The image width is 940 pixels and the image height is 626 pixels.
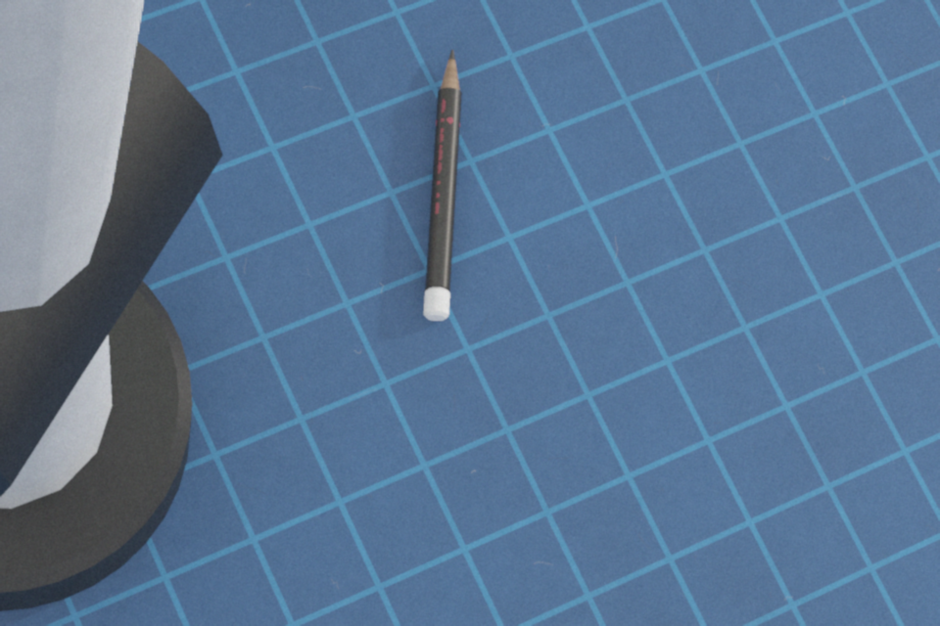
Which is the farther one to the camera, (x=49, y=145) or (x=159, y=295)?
(x=159, y=295)

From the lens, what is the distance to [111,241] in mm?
498

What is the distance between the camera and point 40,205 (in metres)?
0.420

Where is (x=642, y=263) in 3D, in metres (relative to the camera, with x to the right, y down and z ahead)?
(0.057, -0.016, 0.730)

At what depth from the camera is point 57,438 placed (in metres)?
0.596

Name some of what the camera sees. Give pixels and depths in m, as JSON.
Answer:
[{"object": "pen", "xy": [443, 196], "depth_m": 0.719}]

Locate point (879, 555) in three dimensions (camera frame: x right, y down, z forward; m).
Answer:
(0.130, 0.077, 0.709)

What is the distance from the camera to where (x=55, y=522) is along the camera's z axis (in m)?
0.641

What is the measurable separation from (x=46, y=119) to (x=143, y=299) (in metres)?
0.291

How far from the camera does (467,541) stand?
69.2 centimetres

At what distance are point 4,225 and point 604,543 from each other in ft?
1.042

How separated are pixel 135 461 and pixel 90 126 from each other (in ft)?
0.858

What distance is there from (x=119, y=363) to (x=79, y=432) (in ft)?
0.161

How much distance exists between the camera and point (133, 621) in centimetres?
67.0

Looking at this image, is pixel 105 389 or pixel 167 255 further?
pixel 167 255

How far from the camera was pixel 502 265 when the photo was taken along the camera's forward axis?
72.3 centimetres

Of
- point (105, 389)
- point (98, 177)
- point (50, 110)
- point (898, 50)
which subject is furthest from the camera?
point (898, 50)

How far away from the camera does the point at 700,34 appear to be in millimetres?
760
